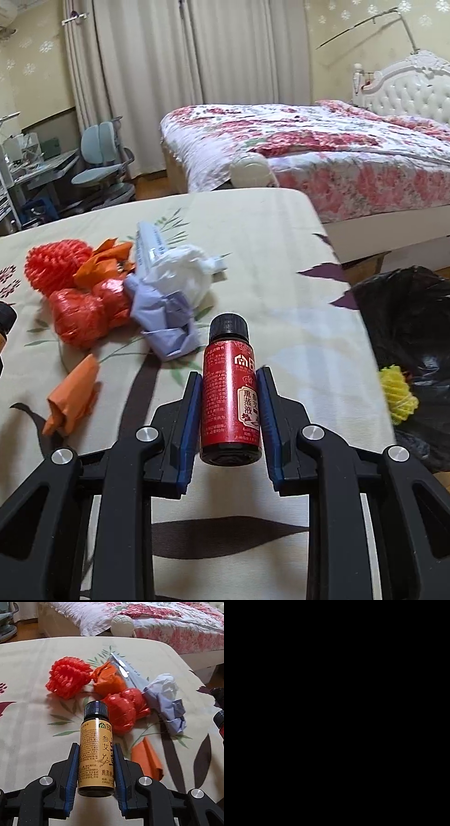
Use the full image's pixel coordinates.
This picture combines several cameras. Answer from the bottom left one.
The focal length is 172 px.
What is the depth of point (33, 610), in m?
2.361
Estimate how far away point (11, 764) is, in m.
0.160
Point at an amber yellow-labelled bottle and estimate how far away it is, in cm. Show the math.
Pixel: (96, 752)
Edges: (79, 749), (112, 749)
Size in the image = 112 - 79 = 33 px
Actual size ≈ 2.1 cm
Distance from the camera = focal length × actual size / size in the image = 172 × 2.1 / 33 = 10.9 cm
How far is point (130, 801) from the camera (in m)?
0.067
